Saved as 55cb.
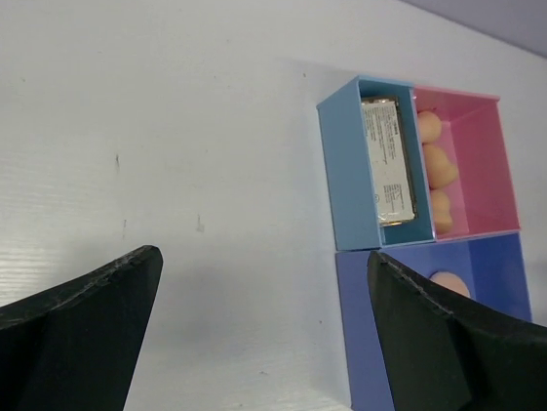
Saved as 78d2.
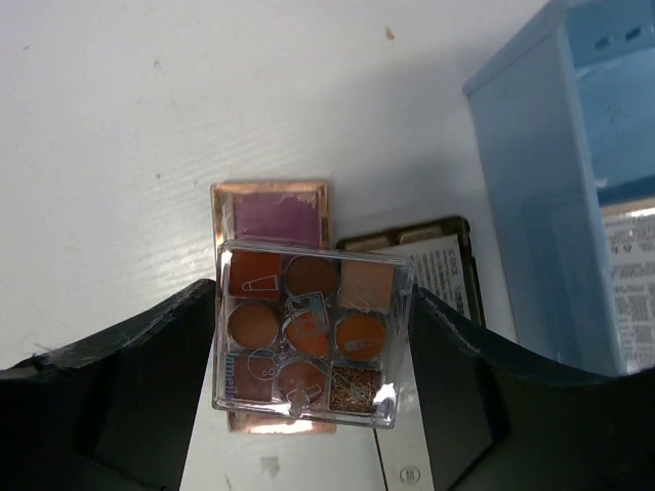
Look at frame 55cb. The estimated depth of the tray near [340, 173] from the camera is 15.7 inches.
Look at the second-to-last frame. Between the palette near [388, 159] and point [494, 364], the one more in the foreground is point [494, 364].
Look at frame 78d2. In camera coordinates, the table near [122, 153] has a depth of 6.5 inches.
